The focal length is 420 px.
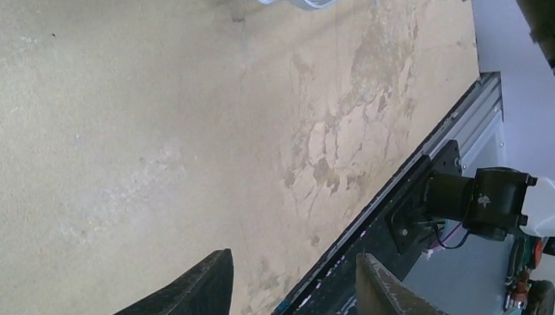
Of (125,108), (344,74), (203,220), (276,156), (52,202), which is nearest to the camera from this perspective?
(52,202)

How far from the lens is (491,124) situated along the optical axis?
73.0 centimetres

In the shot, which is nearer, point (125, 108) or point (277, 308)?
point (125, 108)

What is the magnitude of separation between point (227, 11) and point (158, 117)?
10.3 centimetres

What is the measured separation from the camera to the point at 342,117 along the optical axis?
451 mm

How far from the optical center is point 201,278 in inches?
4.37

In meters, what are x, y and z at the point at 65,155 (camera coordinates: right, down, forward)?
(-0.132, -0.001, 0.272)

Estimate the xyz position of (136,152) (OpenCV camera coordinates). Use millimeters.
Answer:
(-98, -3, 303)

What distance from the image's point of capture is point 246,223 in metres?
0.38

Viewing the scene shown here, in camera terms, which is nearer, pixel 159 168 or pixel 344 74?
pixel 159 168

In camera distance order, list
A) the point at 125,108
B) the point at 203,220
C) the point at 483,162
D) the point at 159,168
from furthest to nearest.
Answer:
the point at 483,162
the point at 203,220
the point at 159,168
the point at 125,108

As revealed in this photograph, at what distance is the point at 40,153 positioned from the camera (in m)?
0.26

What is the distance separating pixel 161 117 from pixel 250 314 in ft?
0.66

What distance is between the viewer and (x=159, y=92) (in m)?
0.31

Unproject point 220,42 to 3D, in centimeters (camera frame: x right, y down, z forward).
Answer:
(-4.4, -9.0, 34.1)

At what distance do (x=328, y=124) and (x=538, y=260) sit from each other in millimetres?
885

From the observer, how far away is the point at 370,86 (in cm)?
48.0

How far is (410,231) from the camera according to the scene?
0.56 m

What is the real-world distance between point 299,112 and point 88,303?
0.787 feet

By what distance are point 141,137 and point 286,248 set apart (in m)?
0.18

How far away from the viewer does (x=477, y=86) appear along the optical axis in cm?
69.3

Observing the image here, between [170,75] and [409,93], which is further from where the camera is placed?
[409,93]

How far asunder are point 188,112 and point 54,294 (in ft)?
0.50
